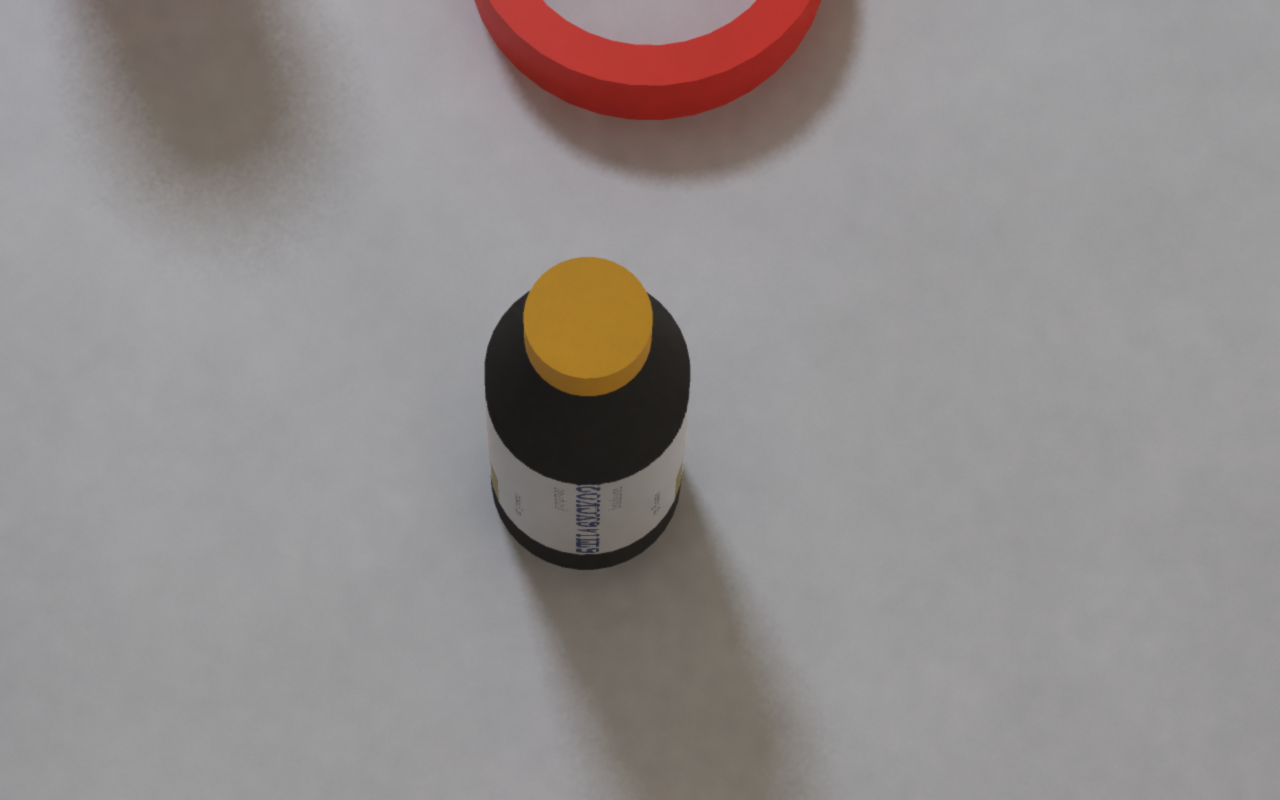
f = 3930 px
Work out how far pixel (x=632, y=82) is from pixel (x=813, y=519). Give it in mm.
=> 126mm
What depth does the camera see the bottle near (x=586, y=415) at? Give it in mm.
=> 927mm
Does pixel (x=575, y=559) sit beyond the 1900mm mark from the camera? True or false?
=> false
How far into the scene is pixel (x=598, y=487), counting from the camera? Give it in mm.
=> 955mm
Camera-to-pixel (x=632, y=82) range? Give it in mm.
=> 1041mm
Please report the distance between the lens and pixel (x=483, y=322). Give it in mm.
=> 1045mm
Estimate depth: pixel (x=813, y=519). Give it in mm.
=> 1029mm
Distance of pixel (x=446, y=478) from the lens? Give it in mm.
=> 1031mm
